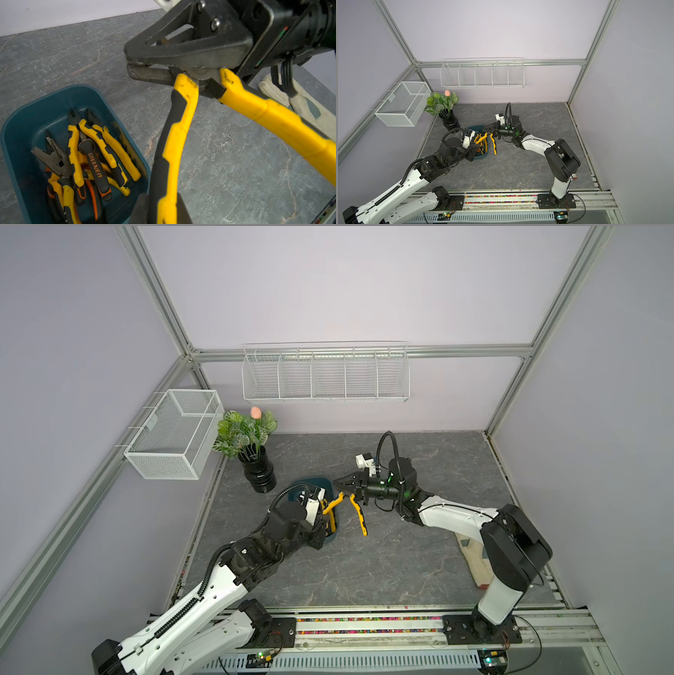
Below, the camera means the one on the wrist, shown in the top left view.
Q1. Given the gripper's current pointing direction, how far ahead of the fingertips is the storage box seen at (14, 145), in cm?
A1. 14.0 cm from the fingertips.

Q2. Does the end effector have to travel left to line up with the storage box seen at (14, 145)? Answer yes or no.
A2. yes

